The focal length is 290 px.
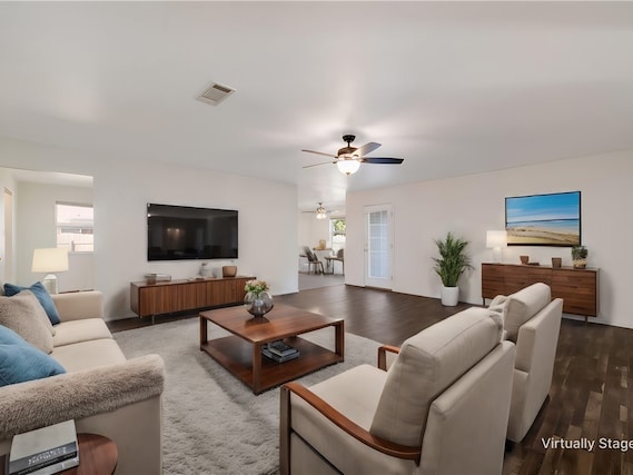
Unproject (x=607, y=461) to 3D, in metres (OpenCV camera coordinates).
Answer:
(1.65, 1.27, 1.69)

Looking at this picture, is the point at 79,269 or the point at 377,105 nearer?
the point at 377,105

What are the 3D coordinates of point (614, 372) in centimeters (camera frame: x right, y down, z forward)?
(277, 125, 278)

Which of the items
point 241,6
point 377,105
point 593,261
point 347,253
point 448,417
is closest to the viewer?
point 448,417

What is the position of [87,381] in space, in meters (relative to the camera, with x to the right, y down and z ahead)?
(-0.90, 0.57, 1.14)

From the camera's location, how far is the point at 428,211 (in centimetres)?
625

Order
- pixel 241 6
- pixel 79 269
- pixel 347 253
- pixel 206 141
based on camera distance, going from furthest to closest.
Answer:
pixel 347 253
pixel 79 269
pixel 206 141
pixel 241 6

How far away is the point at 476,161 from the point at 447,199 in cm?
134

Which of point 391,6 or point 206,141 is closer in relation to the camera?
point 391,6

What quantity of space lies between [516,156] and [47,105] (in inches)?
225

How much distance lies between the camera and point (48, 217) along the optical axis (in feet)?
17.6

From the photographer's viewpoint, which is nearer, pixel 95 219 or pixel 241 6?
pixel 241 6

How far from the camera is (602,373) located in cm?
276

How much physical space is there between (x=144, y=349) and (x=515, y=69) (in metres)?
4.28

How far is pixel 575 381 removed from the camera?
2.60 metres

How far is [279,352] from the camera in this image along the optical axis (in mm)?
2857

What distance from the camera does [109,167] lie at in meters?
4.30

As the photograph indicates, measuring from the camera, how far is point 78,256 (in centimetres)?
558

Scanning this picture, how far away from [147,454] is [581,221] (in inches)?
230

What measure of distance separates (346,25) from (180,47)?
1.06 m

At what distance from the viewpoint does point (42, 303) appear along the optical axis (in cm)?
249

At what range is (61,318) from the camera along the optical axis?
2807 millimetres

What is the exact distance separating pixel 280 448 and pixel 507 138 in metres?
4.00
